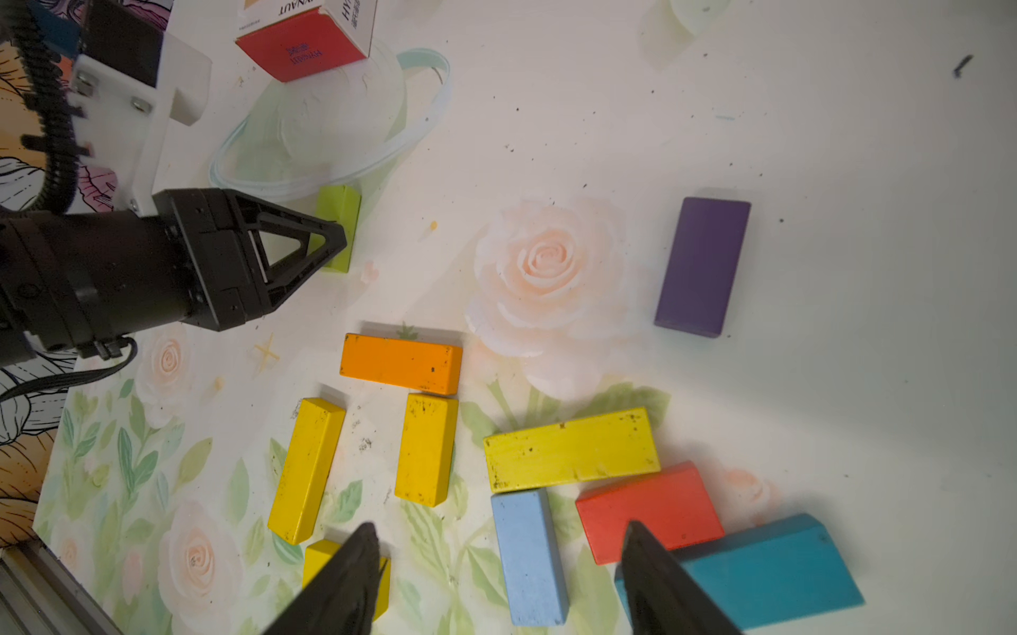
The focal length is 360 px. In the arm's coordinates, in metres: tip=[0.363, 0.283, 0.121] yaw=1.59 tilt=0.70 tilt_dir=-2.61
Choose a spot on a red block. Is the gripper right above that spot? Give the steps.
Red block: pixel (650, 510)
Going straight down, the gripper lands at: (574, 458)
Error right in the image ≈ 0.035 m
Error up in the image ≈ -0.020 m
Image right, in the arm's axes = (cos(yaw), sin(yaw)) = (cos(1.59), sin(1.59)) = (-0.019, 1.000)
Image up, in the arm's axes = (-sin(yaw), cos(yaw)) = (-1.000, -0.019)
Move = error right × image right + error up × image up = 0.035 × (-0.019, 1.000) + (-0.020) × (-1.000, -0.019) = (0.019, 0.035) m
New position = tip + move = (0.363, 0.283) + (0.019, 0.035) = (0.382, 0.318) m
Length of the move = √(0.019² + 0.035²) = 0.040 m
Lined up (within 0.02 m)? 0.040 ≥ 0.02, so no
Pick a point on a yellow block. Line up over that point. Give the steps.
Yellow block: pixel (569, 447)
Going straight down, the gripper lands at: (574, 458)
Error right in the image ≈ -0.003 m
Error up in the image ≈ 0.005 m
Image right, in the arm's axes = (cos(yaw), sin(yaw)) = (cos(1.59), sin(1.59)) = (-0.019, 1.000)
Image up, in the arm's axes = (-sin(yaw), cos(yaw)) = (-1.000, -0.019)
Move = error right × image right + error up × image up = -0.003 × (-0.019, 1.000) + 0.005 × (-1.000, -0.019) = (-0.005, -0.003) m
New position = tip + move = (0.363, 0.283) + (-0.005, -0.003) = (0.358, 0.280) m
Length of the move = √((-0.005)² + (-0.003)²) = 0.006 m
Lined up before the move (within 0.02 m)? 0.006 < 0.02, so yes
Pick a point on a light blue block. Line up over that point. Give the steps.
Light blue block: pixel (528, 554)
Going straight down, the gripper lands at: (574, 458)
Error right in the image ≈ -0.025 m
Error up in the image ≈ -0.048 m
Image right, in the arm's axes = (cos(yaw), sin(yaw)) = (cos(1.59), sin(1.59)) = (-0.019, 1.000)
Image up, in the arm's axes = (-sin(yaw), cos(yaw)) = (-1.000, -0.019)
Move = error right × image right + error up × image up = -0.025 × (-0.019, 1.000) + (-0.048) × (-1.000, -0.019) = (0.048, -0.024) m
New position = tip + move = (0.363, 0.283) + (0.048, -0.024) = (0.411, 0.259) m
Length of the move = √(0.048² + (-0.024)²) = 0.054 m
Lined up before the move (within 0.02 m)? 0.054 ≥ 0.02, so no
